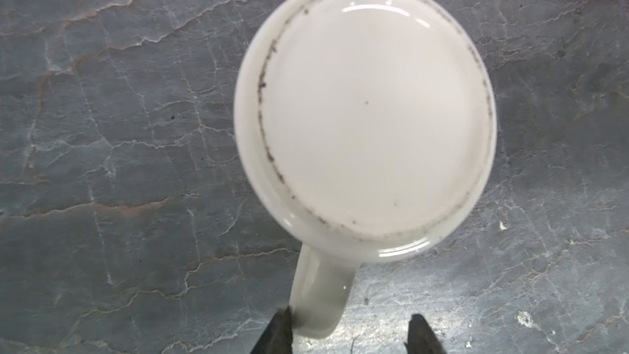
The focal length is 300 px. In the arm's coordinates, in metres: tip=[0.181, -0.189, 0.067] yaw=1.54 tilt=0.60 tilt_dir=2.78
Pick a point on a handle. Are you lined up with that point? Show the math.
Handle: pixel (320, 302)
Where the gripper would land if lowered vertically: (346, 326)
Error right in the image: about -0.009 m
Error up in the image: about 0.009 m
Image right, in the arm's axes = (cos(yaw), sin(yaw)) = (cos(1.54), sin(1.54)) = (0.031, 1.000)
Image up, in the arm's axes = (-sin(yaw), cos(yaw)) = (-1.000, 0.031)
Move = error right * image right + error up * image up = -0.009 * (0.031, 1.000) + 0.009 * (-1.000, 0.031) = (-0.009, -0.009) m
Goal = tip + move = (0.181, -0.189) + (-0.009, -0.009) = (0.172, -0.198) m
Length of the move = sqrt((-0.009)^2 + (-0.009)^2) = 0.013 m
Lined up (within 0.02 m)? 0.013 < 0.02, so yes
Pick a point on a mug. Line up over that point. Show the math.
Mug: pixel (365, 120)
Where the gripper would land if lowered vertically: (346, 326)
Error right in the image: about 0.001 m
Error up in the image: about 0.060 m
Image right, in the arm's axes = (cos(yaw), sin(yaw)) = (cos(1.54), sin(1.54)) = (0.031, 1.000)
Image up, in the arm's axes = (-sin(yaw), cos(yaw)) = (-1.000, 0.031)
Move = error right * image right + error up * image up = 0.001 * (0.031, 1.000) + 0.060 * (-1.000, 0.031) = (-0.060, 0.003) m
Goal = tip + move = (0.181, -0.189) + (-0.060, 0.003) = (0.121, -0.186) m
Length of the move = sqrt((-0.060)^2 + 0.003^2) = 0.060 m
Lined up before the move (within 0.02 m)? 0.060 >= 0.02, so no
